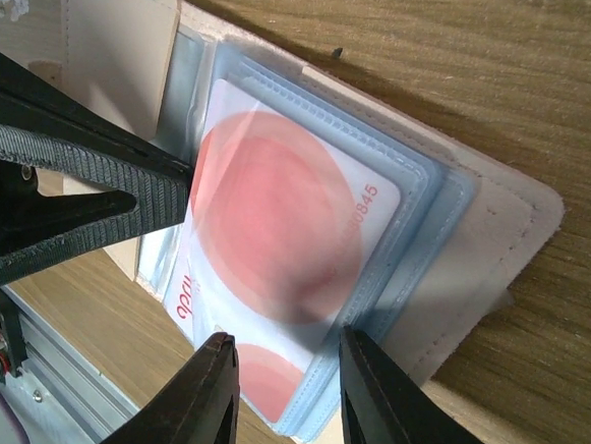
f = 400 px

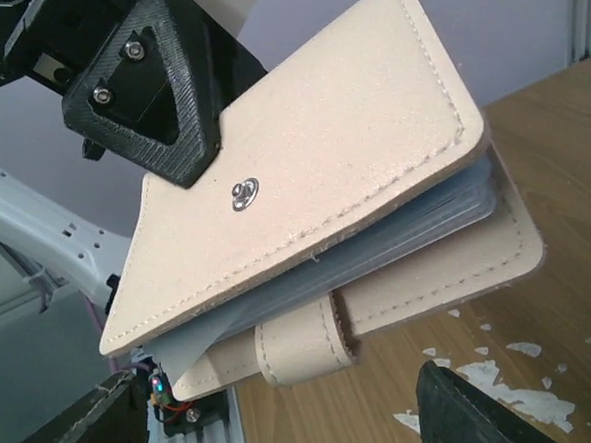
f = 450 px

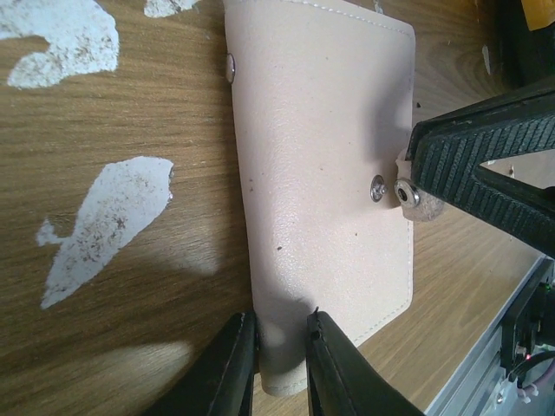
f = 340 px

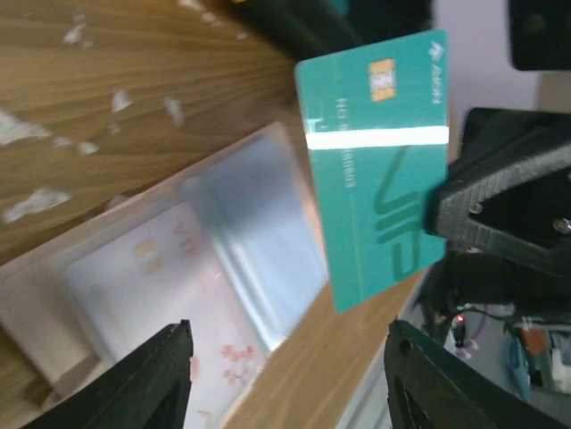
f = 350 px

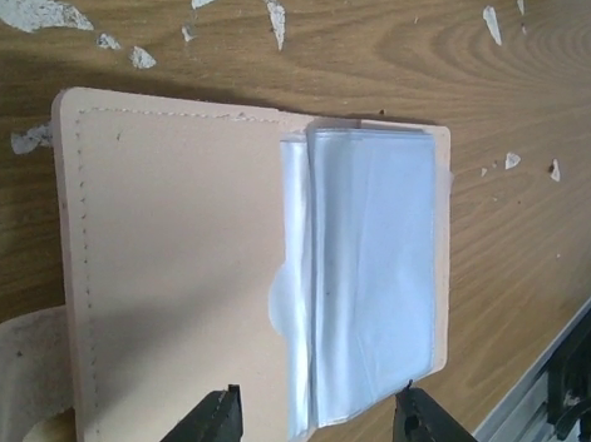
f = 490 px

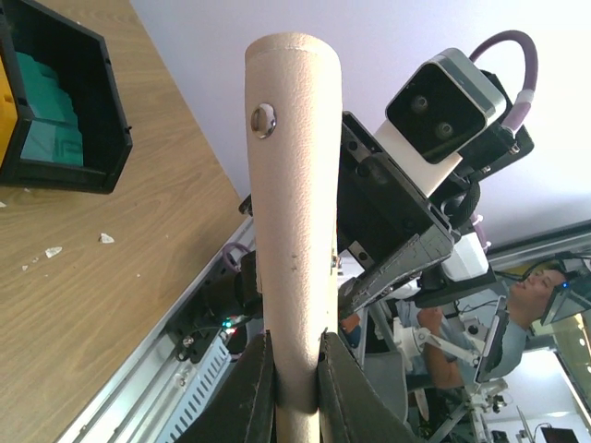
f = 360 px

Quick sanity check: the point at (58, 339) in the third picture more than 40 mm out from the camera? yes
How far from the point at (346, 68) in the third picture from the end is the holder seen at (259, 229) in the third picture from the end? approximately 109 mm
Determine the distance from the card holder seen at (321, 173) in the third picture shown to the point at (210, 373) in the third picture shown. approximately 56 mm
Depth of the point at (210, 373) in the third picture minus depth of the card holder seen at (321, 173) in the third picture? approximately -31 mm
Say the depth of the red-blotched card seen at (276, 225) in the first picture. approximately 99 mm
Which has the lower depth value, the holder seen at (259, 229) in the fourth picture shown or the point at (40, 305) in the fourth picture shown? the point at (40, 305) in the fourth picture shown
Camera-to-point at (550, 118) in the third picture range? approximately 78 mm
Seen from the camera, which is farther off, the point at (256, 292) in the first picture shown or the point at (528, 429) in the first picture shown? the point at (256, 292) in the first picture shown
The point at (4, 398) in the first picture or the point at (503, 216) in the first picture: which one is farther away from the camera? the point at (4, 398) in the first picture
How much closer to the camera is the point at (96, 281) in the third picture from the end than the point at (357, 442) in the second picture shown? 258 mm
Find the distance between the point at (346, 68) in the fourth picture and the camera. approximately 95 mm
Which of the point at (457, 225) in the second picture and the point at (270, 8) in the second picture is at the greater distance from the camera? the point at (270, 8) in the second picture
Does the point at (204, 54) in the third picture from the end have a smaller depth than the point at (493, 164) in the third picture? yes
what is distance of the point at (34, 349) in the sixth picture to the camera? approximately 325 mm
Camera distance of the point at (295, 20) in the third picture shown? approximately 80 mm
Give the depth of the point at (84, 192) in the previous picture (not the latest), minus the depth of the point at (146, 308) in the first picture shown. -72 mm
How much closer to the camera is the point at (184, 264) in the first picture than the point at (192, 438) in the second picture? 312 mm
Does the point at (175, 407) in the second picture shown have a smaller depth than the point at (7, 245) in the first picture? no
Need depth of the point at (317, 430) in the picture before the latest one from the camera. approximately 170 mm
